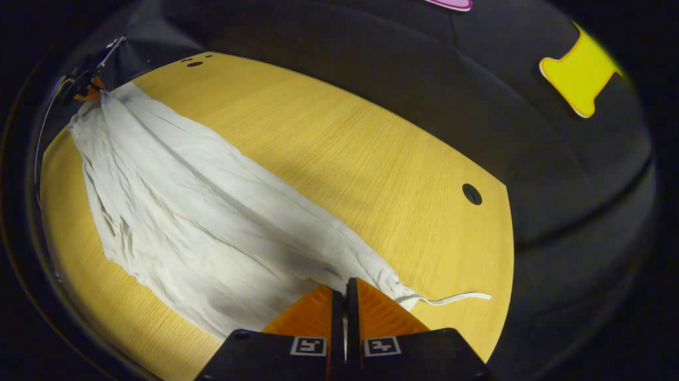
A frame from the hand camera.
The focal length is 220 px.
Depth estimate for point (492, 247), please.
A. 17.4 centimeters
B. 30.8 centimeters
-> B
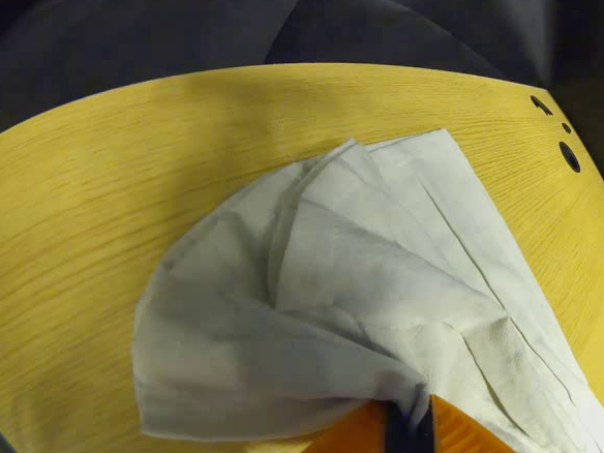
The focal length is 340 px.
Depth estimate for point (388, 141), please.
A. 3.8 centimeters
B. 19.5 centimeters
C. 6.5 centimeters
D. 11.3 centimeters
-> B
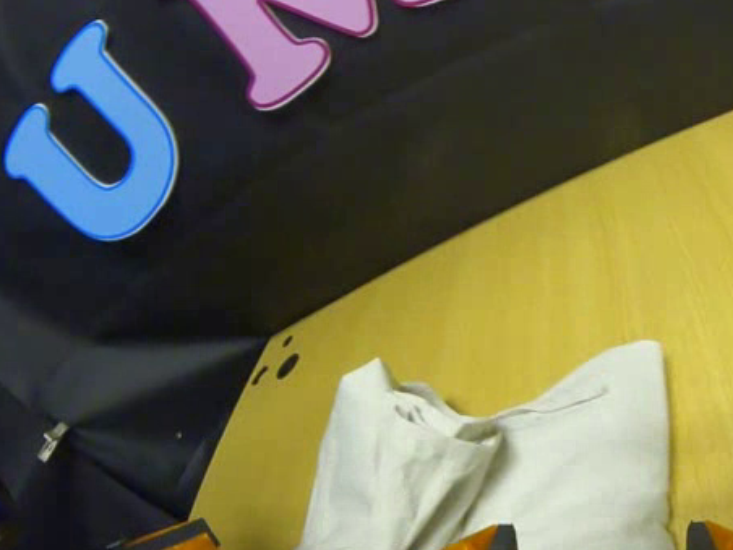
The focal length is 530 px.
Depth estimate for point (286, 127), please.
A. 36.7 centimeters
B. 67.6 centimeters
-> B
